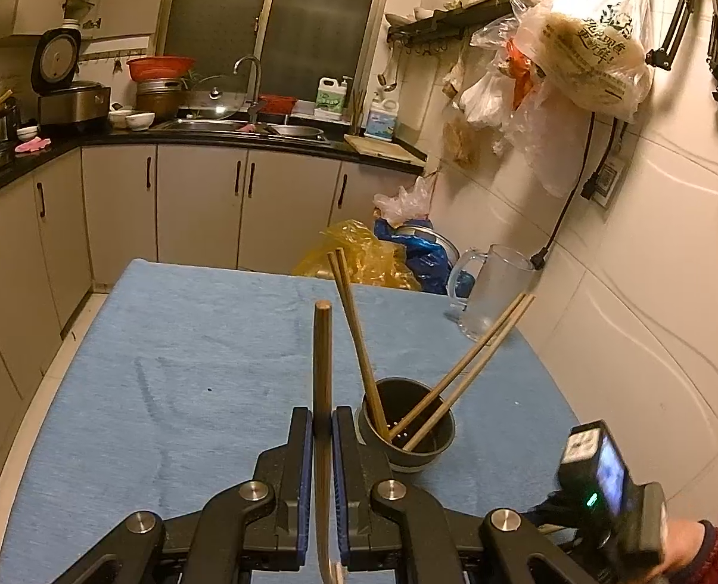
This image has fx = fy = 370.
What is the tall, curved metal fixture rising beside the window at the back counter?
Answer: Faucet
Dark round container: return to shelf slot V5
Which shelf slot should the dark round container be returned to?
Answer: It should be returned to shelf slot V5.
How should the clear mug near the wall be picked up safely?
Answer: Grip it gently but securely by its handle or body and keep it upright so it doesn't slip or break.
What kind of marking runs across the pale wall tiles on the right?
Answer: Wavy, curving lines
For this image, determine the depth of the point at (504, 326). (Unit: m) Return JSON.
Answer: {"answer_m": 0.29}
